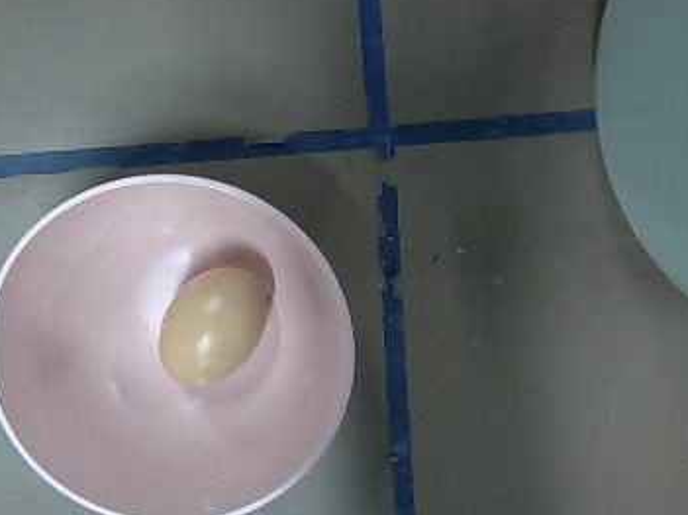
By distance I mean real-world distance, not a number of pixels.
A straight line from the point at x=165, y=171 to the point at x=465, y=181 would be 133mm long.
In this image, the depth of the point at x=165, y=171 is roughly 398mm.
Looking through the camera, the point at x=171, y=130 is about 392mm away.
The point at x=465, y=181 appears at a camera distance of 408mm.
